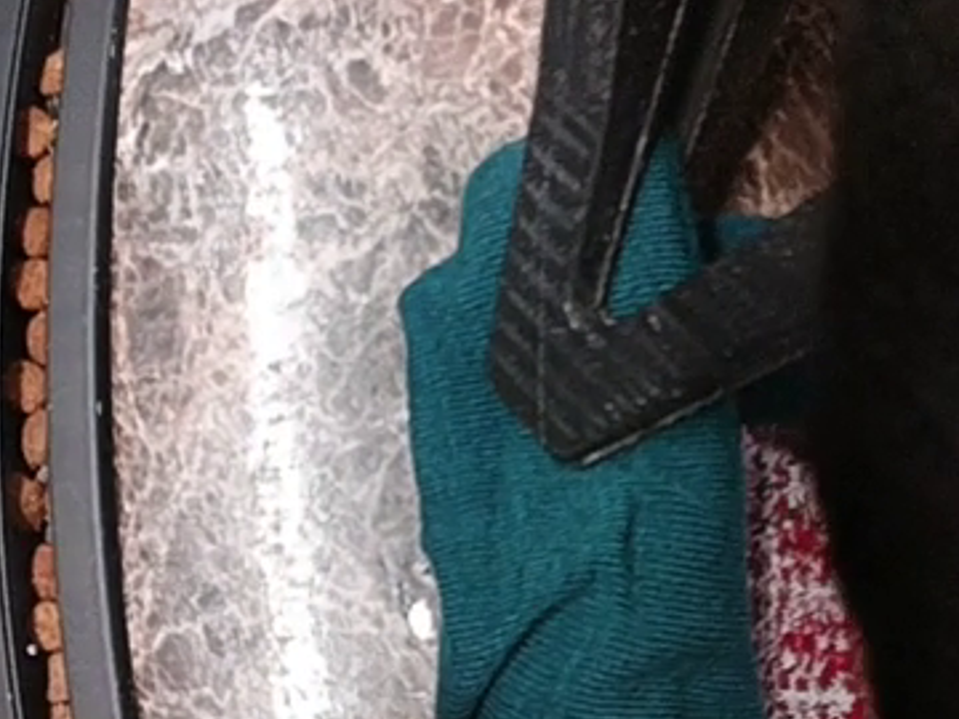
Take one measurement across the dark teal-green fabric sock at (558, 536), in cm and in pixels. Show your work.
Real size ≈ 3.6 cm
Edges: (425, 547), (743, 521)
Size in the image = sqrt((743 - 425)^2 + (547 - 521)^2) = 319 px
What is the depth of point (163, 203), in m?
0.117
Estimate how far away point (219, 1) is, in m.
0.119
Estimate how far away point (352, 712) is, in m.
0.113
